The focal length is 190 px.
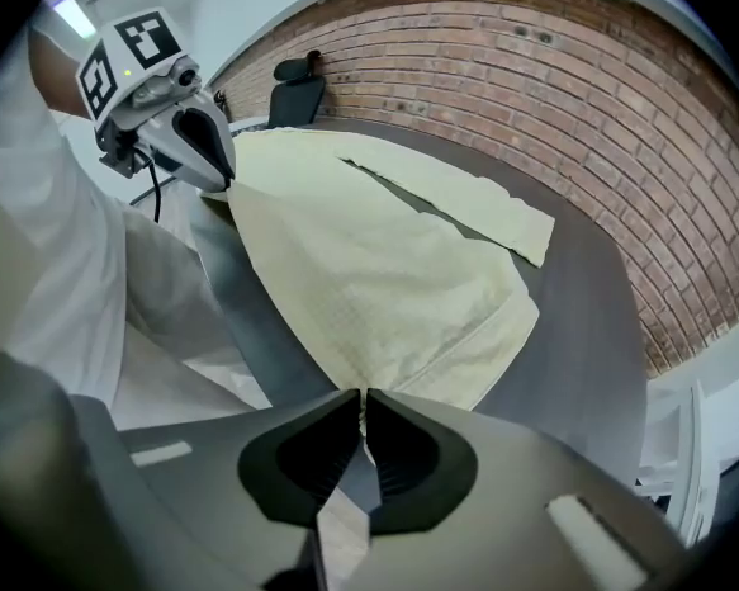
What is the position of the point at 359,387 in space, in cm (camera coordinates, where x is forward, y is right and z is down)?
(12.6, -0.7, 6.4)

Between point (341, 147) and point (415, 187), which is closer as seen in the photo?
point (415, 187)

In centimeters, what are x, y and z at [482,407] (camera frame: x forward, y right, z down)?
(10.9, 7.7, 7.6)

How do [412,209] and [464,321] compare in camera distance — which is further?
[412,209]

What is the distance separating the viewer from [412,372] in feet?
0.397

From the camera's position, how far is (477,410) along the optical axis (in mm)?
109

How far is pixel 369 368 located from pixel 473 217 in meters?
0.244

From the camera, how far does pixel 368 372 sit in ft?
0.401

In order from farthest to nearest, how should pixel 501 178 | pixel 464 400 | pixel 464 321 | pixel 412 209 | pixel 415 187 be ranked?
pixel 501 178 > pixel 415 187 > pixel 412 209 > pixel 464 321 > pixel 464 400

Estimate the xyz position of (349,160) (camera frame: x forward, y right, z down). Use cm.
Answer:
(34.2, -4.0, -27.5)

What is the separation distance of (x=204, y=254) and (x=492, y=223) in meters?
0.375

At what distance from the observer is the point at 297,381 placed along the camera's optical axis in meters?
0.119

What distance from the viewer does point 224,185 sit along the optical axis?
0.146 m

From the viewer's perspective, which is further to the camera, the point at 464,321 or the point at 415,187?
the point at 415,187

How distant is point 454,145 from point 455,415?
0.770 m

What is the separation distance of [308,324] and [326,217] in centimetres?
13.8

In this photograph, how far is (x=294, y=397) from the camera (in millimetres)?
113

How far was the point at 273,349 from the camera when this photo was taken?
13.0 centimetres

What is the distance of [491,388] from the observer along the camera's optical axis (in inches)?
4.56

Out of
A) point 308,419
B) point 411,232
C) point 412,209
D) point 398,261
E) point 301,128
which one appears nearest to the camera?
point 308,419

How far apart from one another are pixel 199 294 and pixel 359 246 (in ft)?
0.550

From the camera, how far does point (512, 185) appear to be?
0.359 m

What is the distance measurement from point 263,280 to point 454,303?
0.163 m
